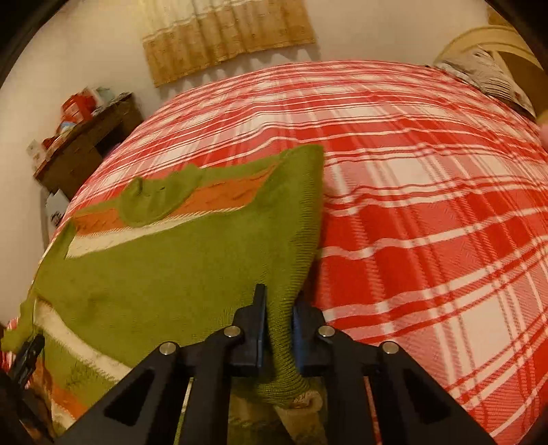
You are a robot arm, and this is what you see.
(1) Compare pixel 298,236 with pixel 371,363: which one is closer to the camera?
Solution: Pixel 371,363
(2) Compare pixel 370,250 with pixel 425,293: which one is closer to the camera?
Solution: Pixel 425,293
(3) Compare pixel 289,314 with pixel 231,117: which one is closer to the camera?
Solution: Pixel 289,314
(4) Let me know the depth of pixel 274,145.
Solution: 0.227 metres
